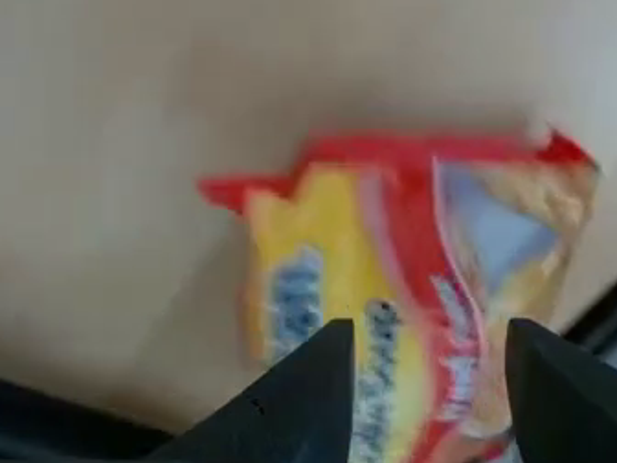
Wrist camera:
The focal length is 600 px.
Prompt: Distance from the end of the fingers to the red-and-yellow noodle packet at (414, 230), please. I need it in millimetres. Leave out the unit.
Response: 49

